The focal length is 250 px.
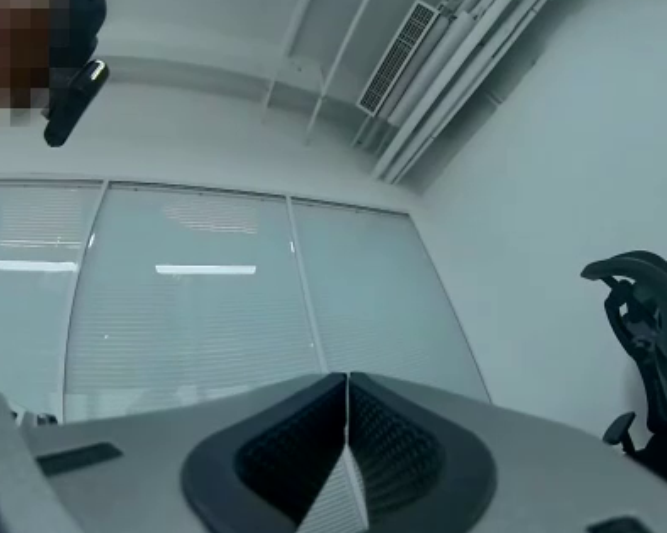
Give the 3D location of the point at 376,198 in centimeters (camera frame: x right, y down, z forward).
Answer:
(35.7, -56.7, 207.6)

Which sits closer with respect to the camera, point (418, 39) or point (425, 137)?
point (418, 39)

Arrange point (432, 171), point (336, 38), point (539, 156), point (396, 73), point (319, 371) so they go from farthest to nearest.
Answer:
point (432, 171) > point (336, 38) > point (396, 73) > point (539, 156) > point (319, 371)

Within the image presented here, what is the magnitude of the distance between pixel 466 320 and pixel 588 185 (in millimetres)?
1231

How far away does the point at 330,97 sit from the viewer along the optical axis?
2.036m

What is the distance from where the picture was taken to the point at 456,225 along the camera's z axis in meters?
1.977

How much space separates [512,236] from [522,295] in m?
0.416

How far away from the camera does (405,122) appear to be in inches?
71.44

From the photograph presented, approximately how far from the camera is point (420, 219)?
2.173 m

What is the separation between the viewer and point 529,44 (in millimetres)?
1253

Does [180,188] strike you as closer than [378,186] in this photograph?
Yes

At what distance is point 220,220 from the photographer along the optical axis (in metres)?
1.393

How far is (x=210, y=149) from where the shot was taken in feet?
5.376

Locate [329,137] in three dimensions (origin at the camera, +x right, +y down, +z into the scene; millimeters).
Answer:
(-54, -1227, 2287)

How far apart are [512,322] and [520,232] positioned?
0.615 metres

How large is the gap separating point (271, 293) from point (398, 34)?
1845mm

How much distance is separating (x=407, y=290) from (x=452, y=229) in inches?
30.26

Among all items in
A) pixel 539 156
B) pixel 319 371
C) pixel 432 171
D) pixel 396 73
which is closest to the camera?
pixel 319 371

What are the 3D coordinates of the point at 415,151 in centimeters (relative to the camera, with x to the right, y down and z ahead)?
(69.4, -98.7, 200.3)

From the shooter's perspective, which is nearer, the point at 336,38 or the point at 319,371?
the point at 319,371

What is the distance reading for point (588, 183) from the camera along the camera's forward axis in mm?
1061

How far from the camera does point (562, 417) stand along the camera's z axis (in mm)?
1108

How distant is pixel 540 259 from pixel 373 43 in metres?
2.172
